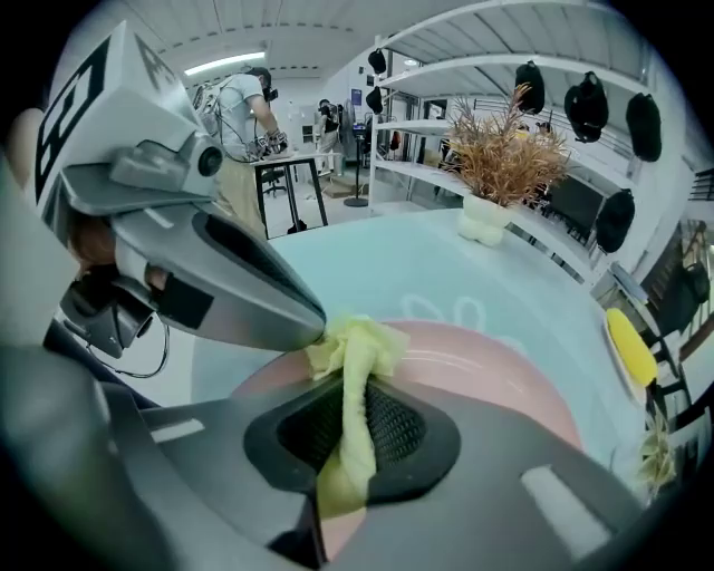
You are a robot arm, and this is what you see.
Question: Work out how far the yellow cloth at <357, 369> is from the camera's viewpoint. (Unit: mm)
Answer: 95 mm.

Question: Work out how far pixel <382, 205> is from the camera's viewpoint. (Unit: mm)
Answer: 1889 mm.

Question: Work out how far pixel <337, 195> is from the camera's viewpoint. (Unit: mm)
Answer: 2580 mm.

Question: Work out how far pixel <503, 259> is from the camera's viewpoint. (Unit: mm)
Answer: 242 mm.

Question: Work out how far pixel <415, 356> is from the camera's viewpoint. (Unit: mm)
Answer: 116 mm.

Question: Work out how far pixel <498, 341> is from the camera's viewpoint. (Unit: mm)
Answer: 99 mm.

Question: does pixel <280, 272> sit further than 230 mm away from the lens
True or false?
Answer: False.

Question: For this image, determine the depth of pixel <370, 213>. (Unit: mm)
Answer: 1963 mm.

